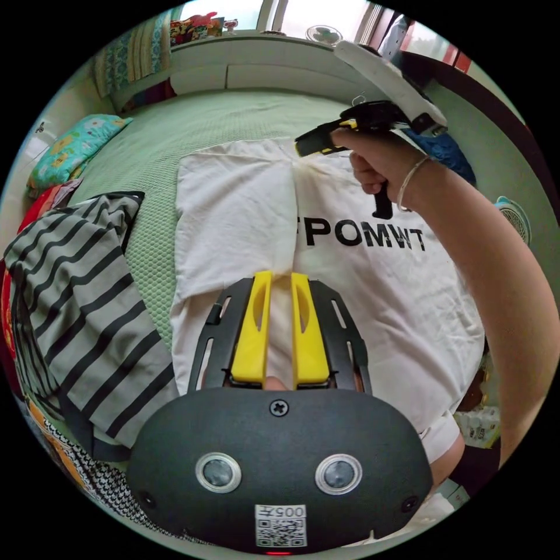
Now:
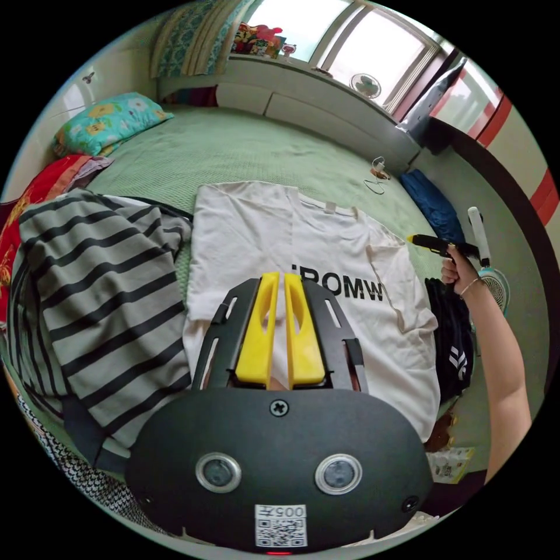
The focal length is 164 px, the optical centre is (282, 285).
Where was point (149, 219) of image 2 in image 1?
[97, 208]
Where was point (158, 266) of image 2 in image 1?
[103, 245]
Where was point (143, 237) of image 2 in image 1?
[90, 224]
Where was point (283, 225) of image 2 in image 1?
[239, 169]
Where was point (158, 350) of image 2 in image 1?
[104, 326]
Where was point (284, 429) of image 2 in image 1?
on the gripper
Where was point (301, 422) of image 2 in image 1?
on the gripper
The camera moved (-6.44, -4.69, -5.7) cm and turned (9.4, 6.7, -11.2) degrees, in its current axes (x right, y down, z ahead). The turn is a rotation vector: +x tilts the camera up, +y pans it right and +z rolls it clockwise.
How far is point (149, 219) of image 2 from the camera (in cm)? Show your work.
Same point in image 1: (97, 208)
Lens distortion: too large to triangulate
Depth ≈ 16.4 cm
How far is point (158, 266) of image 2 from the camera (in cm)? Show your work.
Same point in image 1: (103, 245)
Lens distortion: too large to triangulate
Depth ≈ 15.9 cm
